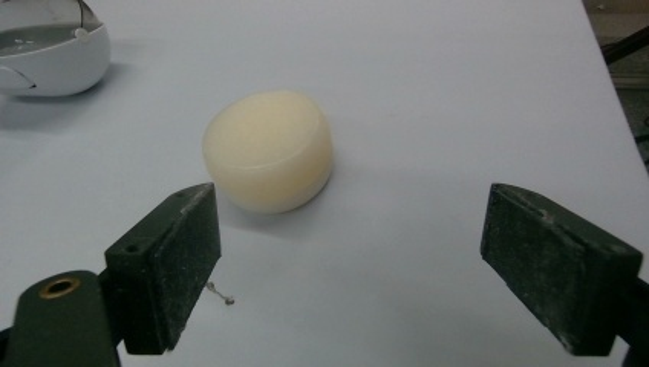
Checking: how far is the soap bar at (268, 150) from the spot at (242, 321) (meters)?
Close to 0.08 meters.
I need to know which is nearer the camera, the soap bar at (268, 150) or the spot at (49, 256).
It looks like the soap bar at (268, 150) is nearer.
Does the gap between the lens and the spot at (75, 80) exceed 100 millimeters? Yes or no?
yes
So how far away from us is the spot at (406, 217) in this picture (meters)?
About 0.16 meters from the camera.
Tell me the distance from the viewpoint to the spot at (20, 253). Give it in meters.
The depth is 0.18 meters.
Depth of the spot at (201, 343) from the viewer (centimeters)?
Roughly 14 centimeters.
